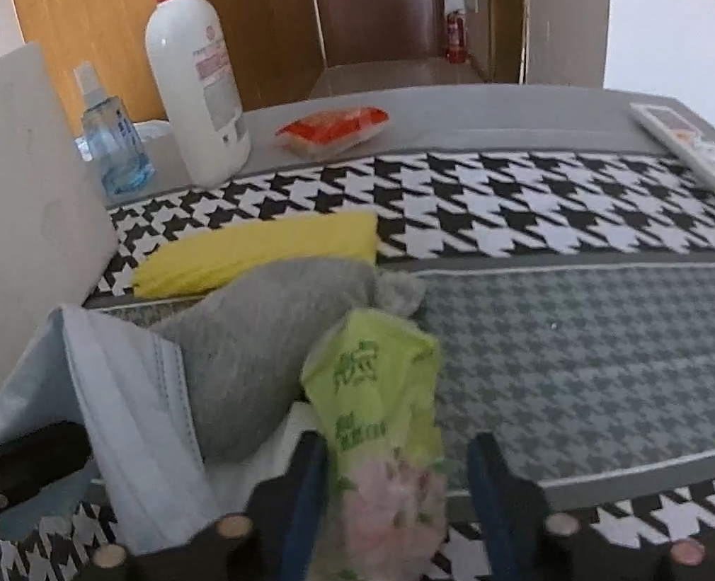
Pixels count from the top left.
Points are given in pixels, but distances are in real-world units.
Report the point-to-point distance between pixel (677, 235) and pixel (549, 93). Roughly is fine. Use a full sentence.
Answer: The distance from pixel (677, 235) to pixel (549, 93) is 241 mm.
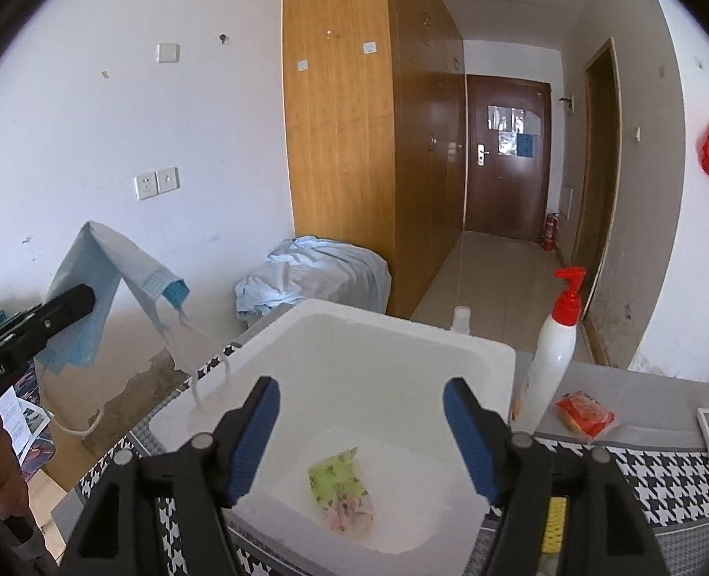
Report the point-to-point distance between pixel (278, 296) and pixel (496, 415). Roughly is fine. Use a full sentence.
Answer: The distance from pixel (278, 296) to pixel (496, 415) is 1131 mm.
